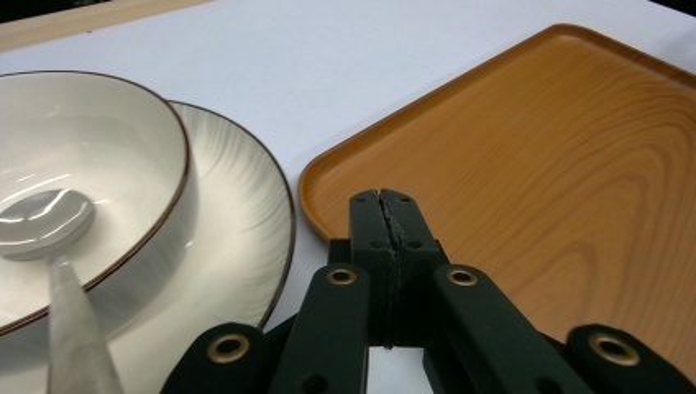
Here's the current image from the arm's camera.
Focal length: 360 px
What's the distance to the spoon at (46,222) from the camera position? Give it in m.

About 0.16m.

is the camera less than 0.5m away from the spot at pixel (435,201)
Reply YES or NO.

YES

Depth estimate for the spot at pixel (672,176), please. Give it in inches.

10in or so.

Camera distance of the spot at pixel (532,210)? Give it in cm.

Estimated at 22cm.

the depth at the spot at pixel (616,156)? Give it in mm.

The depth is 261mm.

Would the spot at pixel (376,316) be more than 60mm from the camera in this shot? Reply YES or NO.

YES

